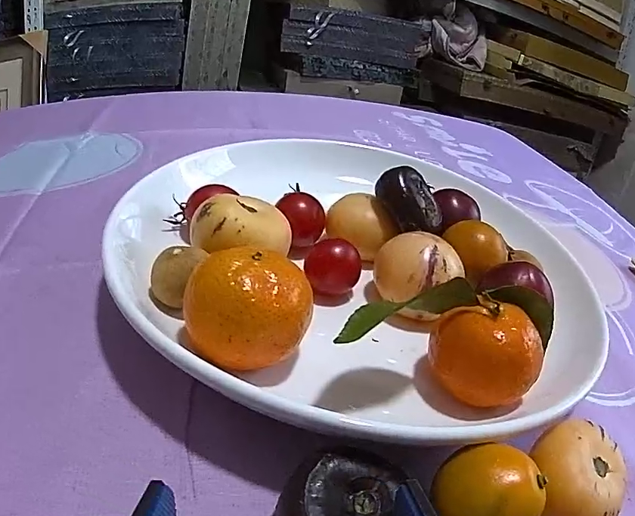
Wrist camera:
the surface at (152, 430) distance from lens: 6.0in.
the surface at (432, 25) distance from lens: 53.6in.
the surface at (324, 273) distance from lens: 8.4in.
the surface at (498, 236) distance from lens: 9.4in.
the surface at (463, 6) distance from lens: 52.4in.
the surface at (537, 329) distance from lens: 7.0in.
